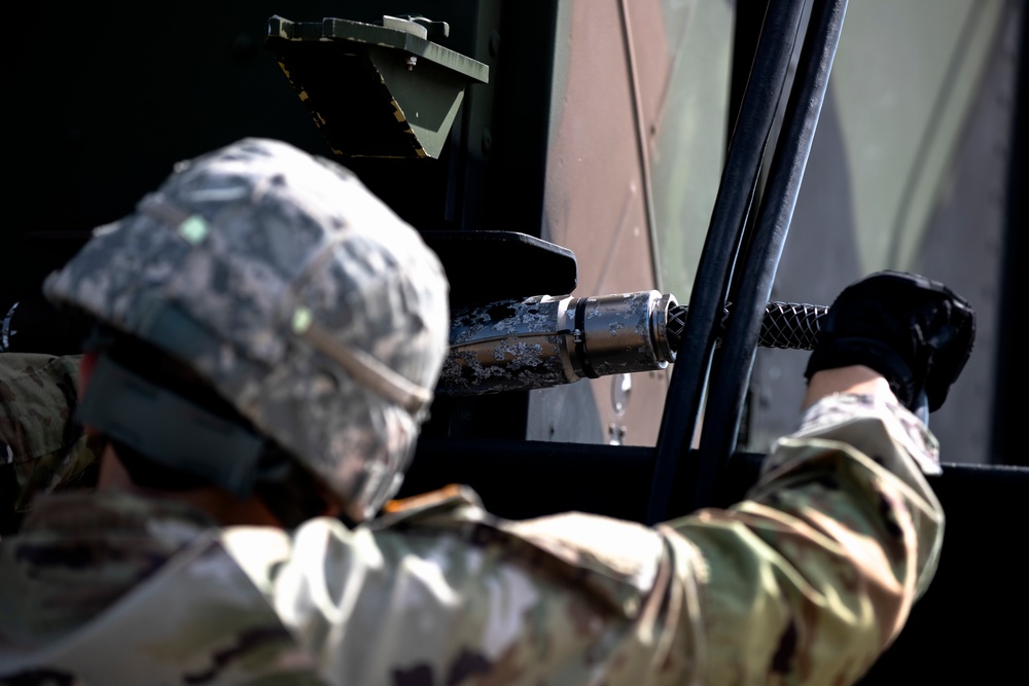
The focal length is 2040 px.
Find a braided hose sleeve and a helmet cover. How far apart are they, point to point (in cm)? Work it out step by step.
Braided hose sleeve: pixel (774, 325), depth ≈ 183.1 cm
Helmet cover: pixel (282, 304), depth ≈ 137.6 cm
Gap across the image ≈ 39.0 cm
Depth gap = 183.1 - 137.6 = 45.5 cm
Total distance = √(gap across the image² + depth gap²) = √(39.0² + 45.5²) = 59.9 cm
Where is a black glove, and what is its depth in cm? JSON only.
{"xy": [898, 333], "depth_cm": 158.1}
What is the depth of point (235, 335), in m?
1.37
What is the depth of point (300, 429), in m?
1.39
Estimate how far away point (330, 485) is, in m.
1.42
